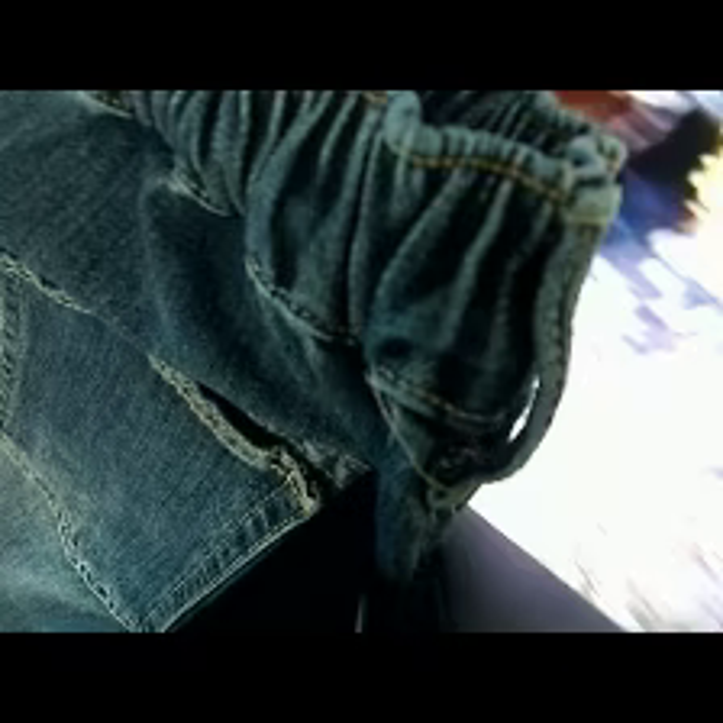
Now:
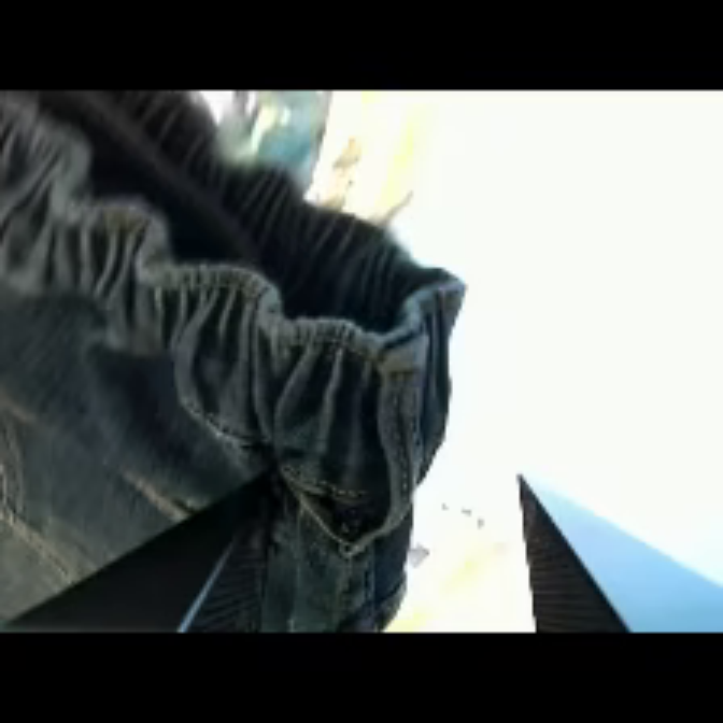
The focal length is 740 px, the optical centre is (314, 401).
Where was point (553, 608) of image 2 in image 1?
on the gripper
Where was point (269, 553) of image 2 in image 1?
on the gripper
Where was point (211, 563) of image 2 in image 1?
on the gripper
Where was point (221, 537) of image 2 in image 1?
on the gripper
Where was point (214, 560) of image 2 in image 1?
on the gripper
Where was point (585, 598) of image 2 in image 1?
on the gripper
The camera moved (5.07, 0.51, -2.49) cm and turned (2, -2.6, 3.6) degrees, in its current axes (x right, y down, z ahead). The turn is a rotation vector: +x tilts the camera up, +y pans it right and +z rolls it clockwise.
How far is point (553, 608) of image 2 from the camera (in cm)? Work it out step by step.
In image 1: it moves with the camera, so can't triangulate
Depth ≈ 14.1 cm
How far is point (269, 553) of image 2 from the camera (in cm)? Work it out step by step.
In image 1: it moves with the camera, so can't triangulate
Depth ≈ 15.2 cm
